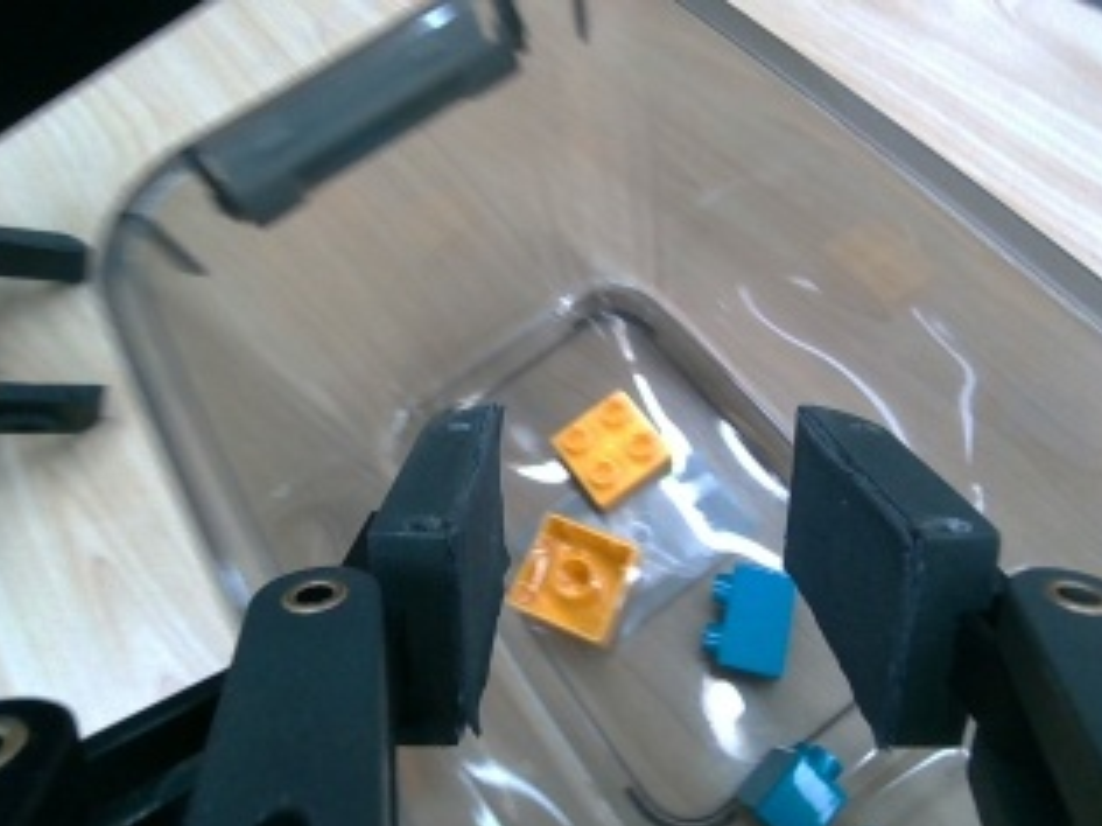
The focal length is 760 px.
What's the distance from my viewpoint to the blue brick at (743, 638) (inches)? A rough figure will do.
The blue brick at (743, 638) sits about 9 inches away.
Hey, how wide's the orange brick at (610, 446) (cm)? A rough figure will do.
Maybe 3 centimeters.
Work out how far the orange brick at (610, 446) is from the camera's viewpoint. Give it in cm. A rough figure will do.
27 centimeters from the camera.
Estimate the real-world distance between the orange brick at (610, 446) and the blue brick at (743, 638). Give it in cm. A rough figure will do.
Roughly 8 centimeters.
